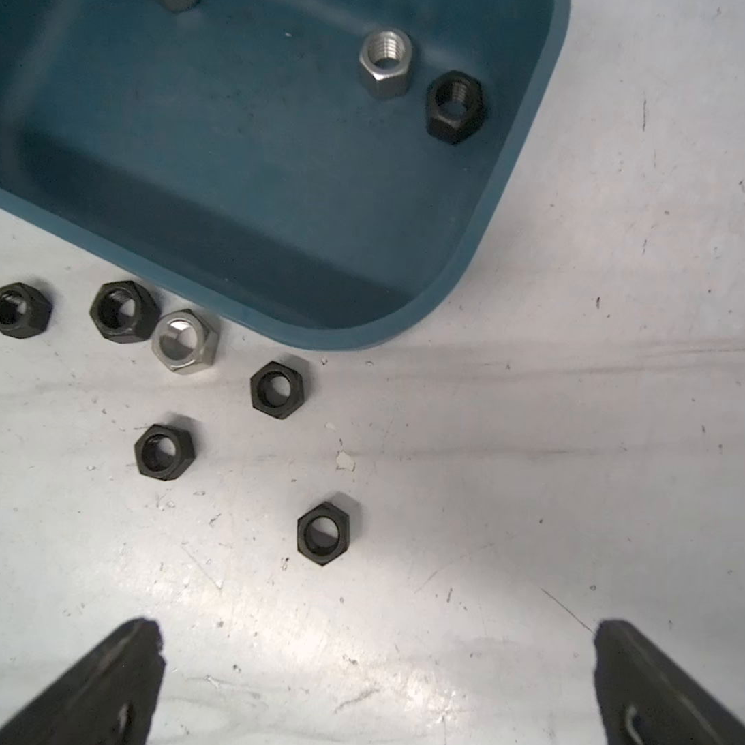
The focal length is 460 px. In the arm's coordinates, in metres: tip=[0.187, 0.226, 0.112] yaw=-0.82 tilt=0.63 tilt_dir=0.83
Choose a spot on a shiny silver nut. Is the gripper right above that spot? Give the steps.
Shiny silver nut: at (388, 47)
Spot straight below the gripper: (393, 553)
Offset right in the image ≈ -0.003 m
Offset up in the image ≈ 0.212 m
Image right, in the arm's axes = (cos(yaw), sin(yaw)) = (cos(-0.82), sin(-0.82)) = (0.682, -0.731)
Image up, in the arm's axes = (-sin(yaw), cos(yaw)) = (0.731, 0.682)
Move = offset right × image right + offset up × image up = -0.003 × (0.682, -0.731) + 0.212 × (0.731, 0.682) = (0.153, 0.147) m
New position = tip + move = (0.187, 0.226) + (0.153, 0.147) = (0.340, 0.373) m
Distance to move = √(0.153² + 0.147²) = 0.212 m
Lined up (within 0.02 m)? 0.212 ≥ 0.02, so no
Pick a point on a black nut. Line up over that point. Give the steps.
Black nut: at (20, 308)
Spot straight below the gripper: (393, 553)
Offset right in the image ≈ -0.178 m
Offset up in the image ≈ 0.100 m
Image right, in the arm's axes = (cos(yaw), sin(yaw)) = (cos(-0.82), sin(-0.82)) = (0.682, -0.731)
Image up, in the arm's axes = (-sin(yaw), cos(yaw)) = (0.731, 0.682)
Move = offset right × image right + offset up × image up = -0.178 × (0.682, -0.731) + 0.100 × (0.731, 0.682) = (-0.048, 0.198) m
New position = tip + move = (0.187, 0.226) + (-0.048, 0.198) = (0.139, 0.424) m
Distance to move = √((-0.048)² + 0.198²) = 0.204 m
Lined up already (within 0.02 m)? 0.204 ≥ 0.02, so no
